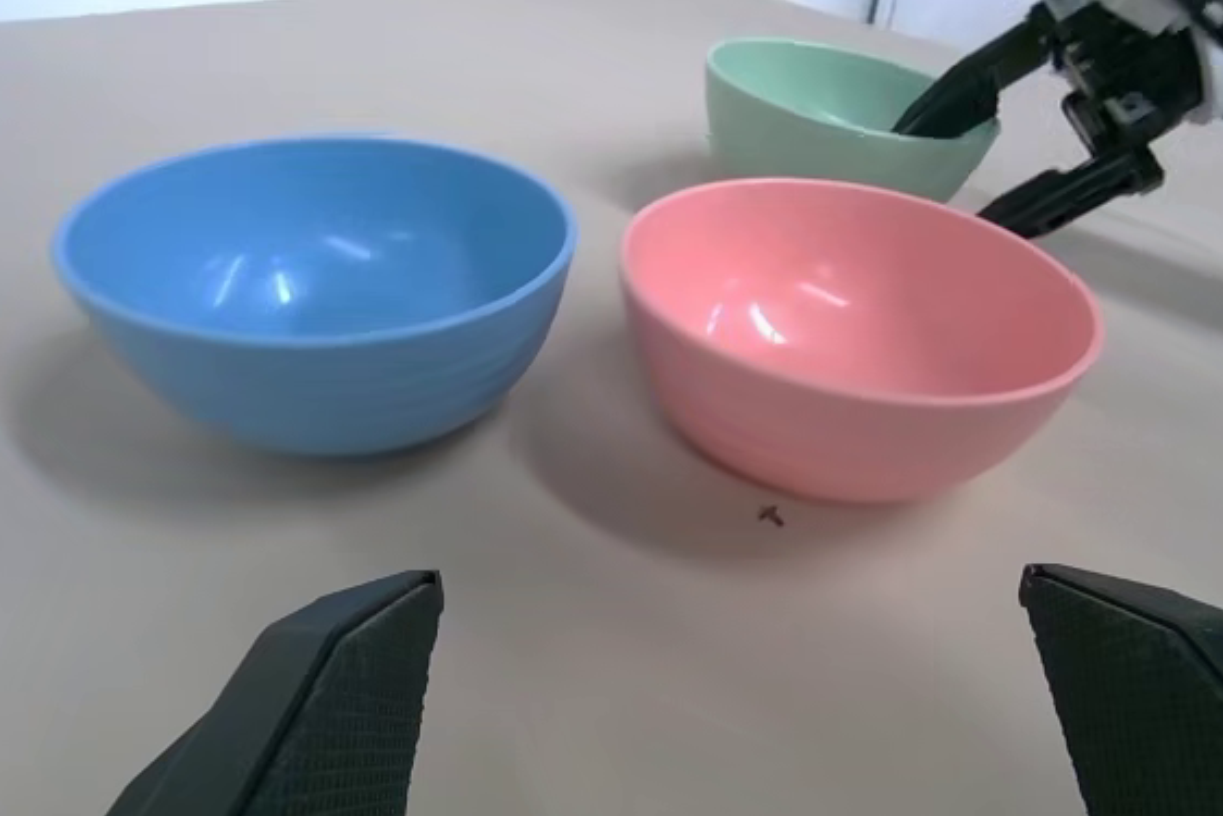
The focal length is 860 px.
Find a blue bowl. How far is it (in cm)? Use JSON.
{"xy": [318, 294], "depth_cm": 27.8}
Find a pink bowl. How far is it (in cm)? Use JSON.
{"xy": [851, 342], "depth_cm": 28.9}
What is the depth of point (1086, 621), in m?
0.09
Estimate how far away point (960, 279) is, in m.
0.28
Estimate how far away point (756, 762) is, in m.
0.18
